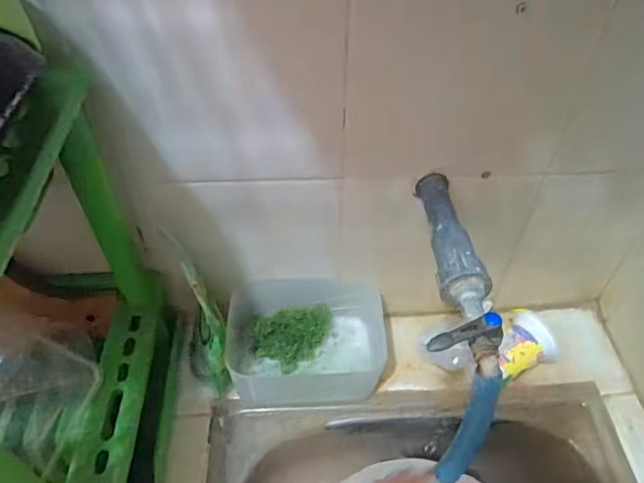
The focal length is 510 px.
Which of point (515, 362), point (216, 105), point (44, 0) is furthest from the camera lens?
point (515, 362)

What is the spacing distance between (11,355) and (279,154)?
296 mm

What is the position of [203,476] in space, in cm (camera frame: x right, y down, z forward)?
(-11.5, 23.0, 50.4)

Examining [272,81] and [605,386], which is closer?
[272,81]

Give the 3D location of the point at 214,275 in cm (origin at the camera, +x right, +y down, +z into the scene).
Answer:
(-11.2, 3.6, 54.6)

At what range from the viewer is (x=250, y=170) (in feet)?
1.52

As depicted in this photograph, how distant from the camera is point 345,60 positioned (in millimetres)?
393

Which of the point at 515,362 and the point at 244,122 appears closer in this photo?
the point at 244,122

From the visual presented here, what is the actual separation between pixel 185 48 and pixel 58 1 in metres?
0.08

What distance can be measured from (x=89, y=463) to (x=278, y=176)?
28.1cm

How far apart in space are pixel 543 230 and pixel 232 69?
1.169 feet

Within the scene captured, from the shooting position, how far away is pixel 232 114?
42.5cm

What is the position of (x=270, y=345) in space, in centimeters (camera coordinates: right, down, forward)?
(-5.5, 11.5, 56.6)

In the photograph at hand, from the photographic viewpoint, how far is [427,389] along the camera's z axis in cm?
56.3

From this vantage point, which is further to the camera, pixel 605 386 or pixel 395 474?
pixel 605 386

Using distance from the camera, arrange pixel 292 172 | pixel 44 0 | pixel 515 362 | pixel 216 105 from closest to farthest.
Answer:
pixel 44 0 → pixel 216 105 → pixel 292 172 → pixel 515 362

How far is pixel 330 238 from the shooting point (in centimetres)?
53.2

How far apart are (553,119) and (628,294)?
0.27 m

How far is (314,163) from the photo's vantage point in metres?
0.46

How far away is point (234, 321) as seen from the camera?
571 millimetres

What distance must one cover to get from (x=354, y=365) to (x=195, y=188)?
0.26 m

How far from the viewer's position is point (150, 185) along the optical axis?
46.7cm

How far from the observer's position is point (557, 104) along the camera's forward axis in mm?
429
